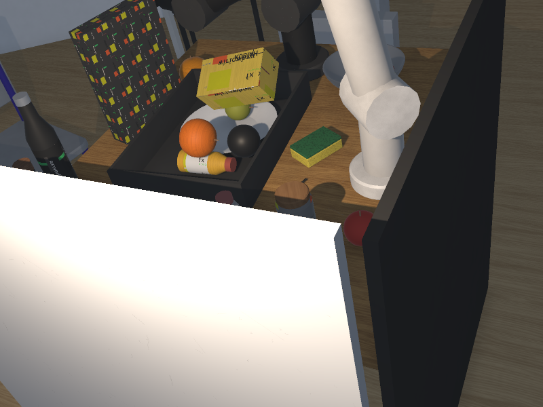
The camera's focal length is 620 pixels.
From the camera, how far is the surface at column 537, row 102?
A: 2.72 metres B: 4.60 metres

A: 2.72 metres

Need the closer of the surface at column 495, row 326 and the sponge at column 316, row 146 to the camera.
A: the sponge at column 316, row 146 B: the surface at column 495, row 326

A: the sponge at column 316, row 146

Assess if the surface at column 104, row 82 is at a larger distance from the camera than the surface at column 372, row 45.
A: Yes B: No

A: Yes

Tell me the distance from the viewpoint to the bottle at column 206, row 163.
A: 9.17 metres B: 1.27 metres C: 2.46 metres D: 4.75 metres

B: 1.27 metres

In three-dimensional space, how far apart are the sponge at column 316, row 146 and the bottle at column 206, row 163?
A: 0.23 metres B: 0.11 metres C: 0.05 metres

A: 0.23 metres

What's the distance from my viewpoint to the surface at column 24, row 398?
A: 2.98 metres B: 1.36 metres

B: 1.36 metres

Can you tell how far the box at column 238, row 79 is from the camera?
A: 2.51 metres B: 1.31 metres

B: 1.31 metres

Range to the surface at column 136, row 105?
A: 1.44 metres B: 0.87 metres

A: 1.44 metres

